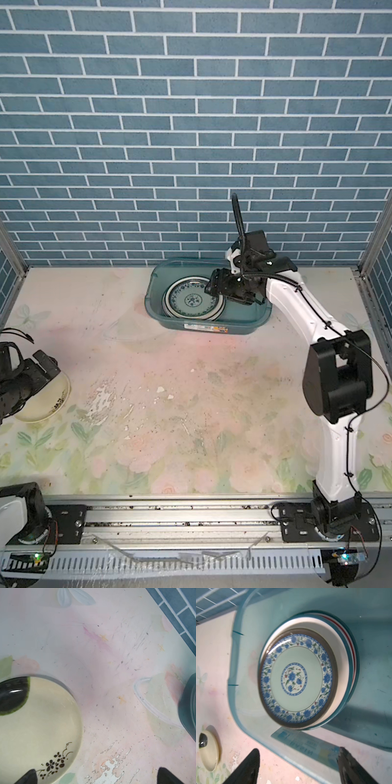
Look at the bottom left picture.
Relative to where the hand is now, is the black blotch at 4,698 left or right?

Hmm, left.

How deep is the black blotch at 4,698 relative to the fingertips, in the gripper's pointing direction, in mm?

About 97 mm along the axis.

